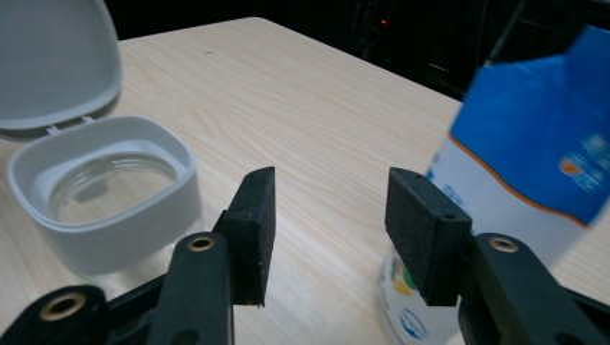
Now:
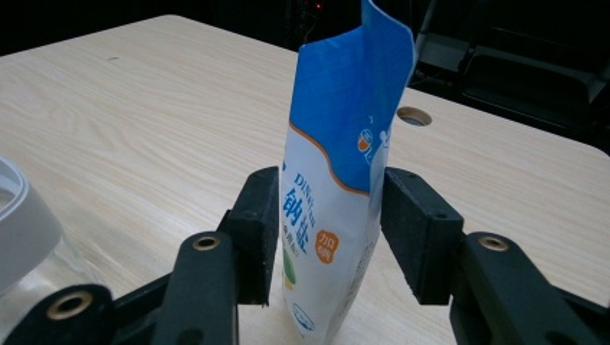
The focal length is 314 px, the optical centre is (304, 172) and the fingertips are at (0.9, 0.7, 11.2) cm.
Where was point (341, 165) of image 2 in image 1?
[528, 185]
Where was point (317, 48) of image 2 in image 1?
[503, 70]
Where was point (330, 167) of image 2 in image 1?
[502, 186]
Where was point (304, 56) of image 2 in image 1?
[484, 78]
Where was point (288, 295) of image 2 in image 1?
[397, 300]
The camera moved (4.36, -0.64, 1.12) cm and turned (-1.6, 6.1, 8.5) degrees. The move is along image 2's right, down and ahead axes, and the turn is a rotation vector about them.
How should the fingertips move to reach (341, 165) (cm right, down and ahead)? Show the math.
Match in image 1: (528, 185)
Lens distortion: small
Without the rotation = (528, 185) rotated by (1.6, -6.1, -8.5) degrees = (480, 147)
Parallax in x = 480 - 341 = 139 px
Pixels from centre = 480 - 304 = 176 px
Depth = (focal length * move right - pixels from centre * move ahead) / parallax = (314 * 4.36 - 176 * 1.12) / 139 = (1369.04 - 197.12) / 139 = 1171.92 / 139 = 8.4 cm
Right of the camera = (x - centre x) * depth / focal length = (341 - 304) * 8.4 / 314 = 1.0 cm
Down from the camera = (y - centre y) * depth / focal length = (165 - 172) * 8.4 / 314 = -0.2 cm
From the fingertips = (right, down, depth) - fingertips = (1.0, -0.2, 8.4) - (0.9, 0.7, 11.2) = (0.1, -0.9, -2.8) cm
Between the fingers? maybe
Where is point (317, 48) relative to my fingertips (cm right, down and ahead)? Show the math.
Match in image 1: (503, 70)
Lens distortion: small
Without the rotation = (503, 70) rotated by (1.6, -6.1, -8.5) degrees = (444, 42)
Parallax in x = 444 - 317 = 127 px
Pixels from centre = 444 - 304 = 140 px
Depth = (focal length * move right - pixels from centre * move ahead) / parallax = (314 * 4.36 - 140 * 1.12) / 127 = (1369.04 - 156.8) / 127 = 1212.24 / 127 = 9.5 cm
Right of the camera = (x - centre x) * depth / focal length = (317 - 304) * 9.5 / 314 = 0.4 cm
Down from the camera = (y - centre y) * depth / focal length = (48 - 172) * 9.5 / 314 = -3.8 cm
From the fingertips = (right, down, depth) - fingertips = (0.4, -3.8, 9.5) - (0.9, 0.7, 11.2) = (-0.5, -4.5, -1.7) cm
Between the fingers? no
